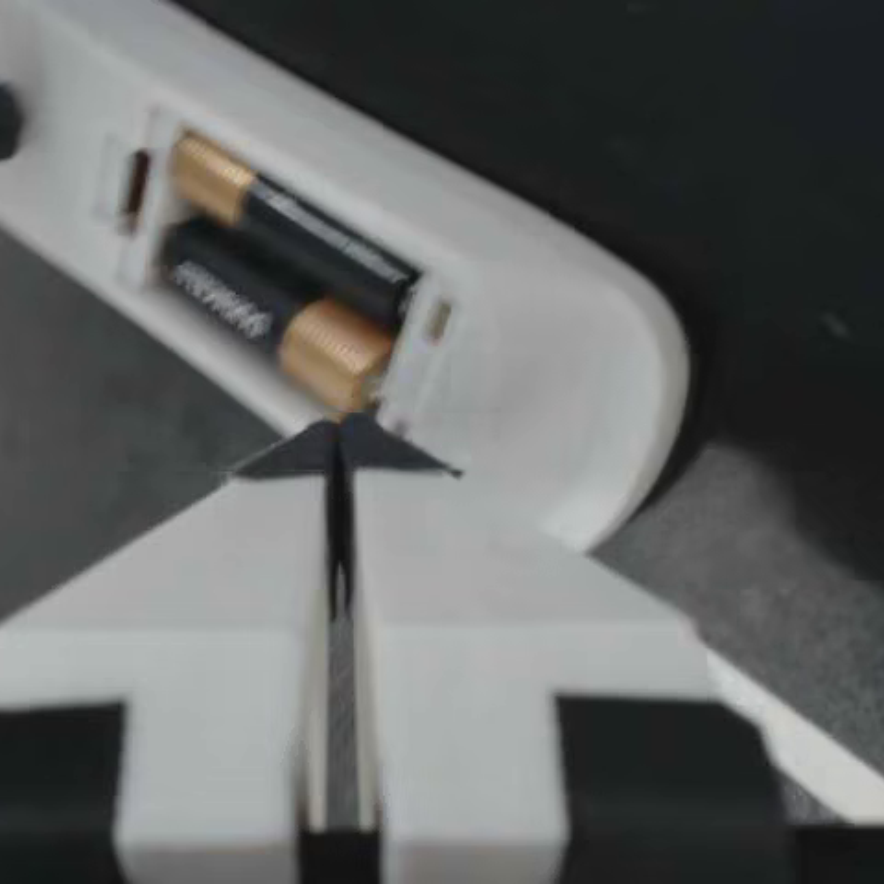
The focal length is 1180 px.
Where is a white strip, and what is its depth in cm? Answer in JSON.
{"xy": [809, 756], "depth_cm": 16.5}
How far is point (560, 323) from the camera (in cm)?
15.3
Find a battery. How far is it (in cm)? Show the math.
Position in the image: (277, 308)
Opposite edges: (251, 343), (300, 274)
Span in the image = √((300 - 251)² + (343 - 274)²) = 85 px
Physical span ≈ 1.3 cm
Depth = focal length × physical span / span in the image = 1180 × 1.3 / 85 = 18.0 cm
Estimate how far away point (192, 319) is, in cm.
19.1
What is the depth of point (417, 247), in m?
0.155
